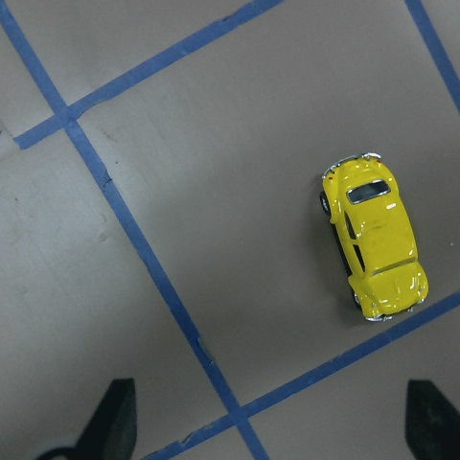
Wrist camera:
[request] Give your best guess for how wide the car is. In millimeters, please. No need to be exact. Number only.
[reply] 46
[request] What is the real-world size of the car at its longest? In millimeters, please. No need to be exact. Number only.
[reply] 102
